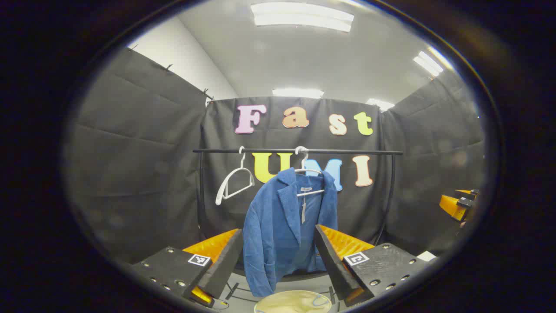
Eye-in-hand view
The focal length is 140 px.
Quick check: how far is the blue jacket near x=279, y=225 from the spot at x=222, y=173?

Around 32.6in

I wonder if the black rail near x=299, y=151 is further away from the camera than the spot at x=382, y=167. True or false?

False

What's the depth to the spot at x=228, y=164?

Around 43.6in

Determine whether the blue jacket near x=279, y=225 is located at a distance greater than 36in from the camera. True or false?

False

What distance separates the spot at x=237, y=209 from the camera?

Around 41.2in

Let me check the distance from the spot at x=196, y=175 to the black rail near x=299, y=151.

Around 39.1in

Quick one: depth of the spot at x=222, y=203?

Around 41.4in

